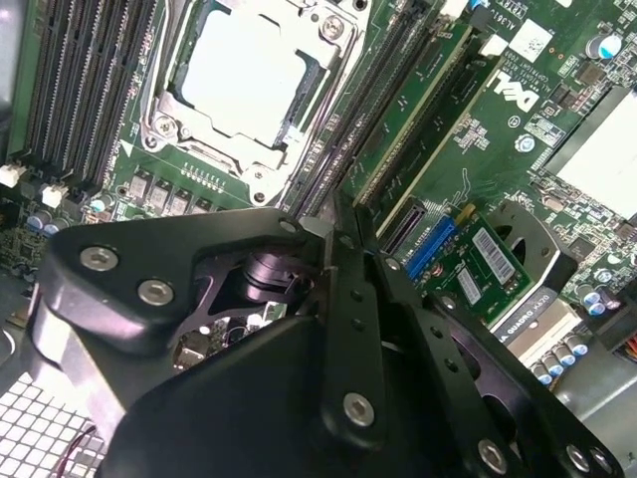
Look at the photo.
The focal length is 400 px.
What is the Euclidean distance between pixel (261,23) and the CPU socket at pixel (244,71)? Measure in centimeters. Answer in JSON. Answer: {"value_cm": 1.9}
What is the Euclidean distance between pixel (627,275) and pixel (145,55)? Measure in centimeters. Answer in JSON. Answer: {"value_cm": 25.7}
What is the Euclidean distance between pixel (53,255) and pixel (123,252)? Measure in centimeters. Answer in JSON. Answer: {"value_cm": 1.2}
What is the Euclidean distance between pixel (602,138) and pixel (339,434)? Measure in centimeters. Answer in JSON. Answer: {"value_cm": 16.8}
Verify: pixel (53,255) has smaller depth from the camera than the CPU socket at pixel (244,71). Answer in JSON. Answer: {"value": true}
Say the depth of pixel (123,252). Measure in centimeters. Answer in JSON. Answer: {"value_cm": 7.8}
